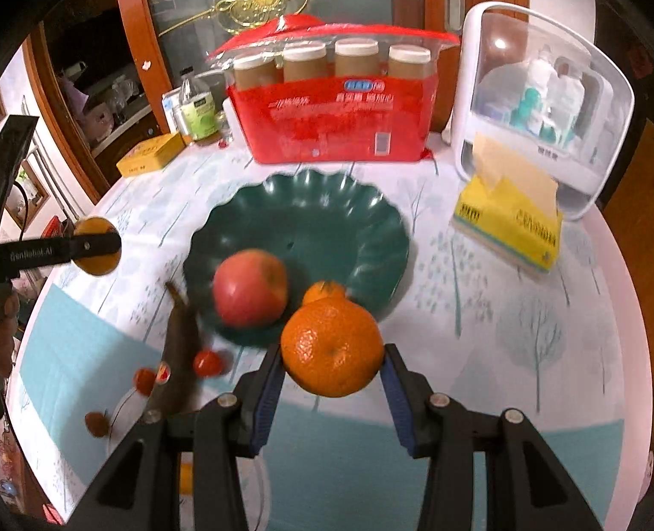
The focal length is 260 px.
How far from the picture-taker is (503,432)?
54 mm

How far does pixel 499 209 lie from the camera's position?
229 mm

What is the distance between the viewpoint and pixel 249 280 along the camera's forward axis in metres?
0.19

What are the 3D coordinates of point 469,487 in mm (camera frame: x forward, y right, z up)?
(37, 33, -50)

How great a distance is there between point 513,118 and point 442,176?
0.16 m

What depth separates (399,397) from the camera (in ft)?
0.27

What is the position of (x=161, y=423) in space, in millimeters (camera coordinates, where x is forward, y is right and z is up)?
(59, -53, -48)

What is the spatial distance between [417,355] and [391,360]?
0.406 feet

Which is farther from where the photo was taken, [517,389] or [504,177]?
[504,177]

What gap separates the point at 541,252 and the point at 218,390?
0.35m

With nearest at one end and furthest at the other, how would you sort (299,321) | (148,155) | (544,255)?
(299,321), (544,255), (148,155)

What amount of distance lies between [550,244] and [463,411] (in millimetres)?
246

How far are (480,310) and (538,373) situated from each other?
0.303ft

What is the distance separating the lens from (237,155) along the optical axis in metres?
0.45

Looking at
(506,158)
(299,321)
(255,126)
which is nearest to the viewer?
(299,321)

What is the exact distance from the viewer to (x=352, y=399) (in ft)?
0.62

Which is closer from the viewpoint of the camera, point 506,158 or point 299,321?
point 299,321

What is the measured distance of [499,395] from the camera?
17.1 centimetres

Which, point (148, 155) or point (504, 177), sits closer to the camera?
point (504, 177)

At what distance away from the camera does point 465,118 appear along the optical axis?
26.1 centimetres

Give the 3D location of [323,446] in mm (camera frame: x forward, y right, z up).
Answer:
(168, -3, -141)

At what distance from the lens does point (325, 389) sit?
0.334 ft

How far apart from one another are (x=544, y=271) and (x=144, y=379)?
0.43 meters
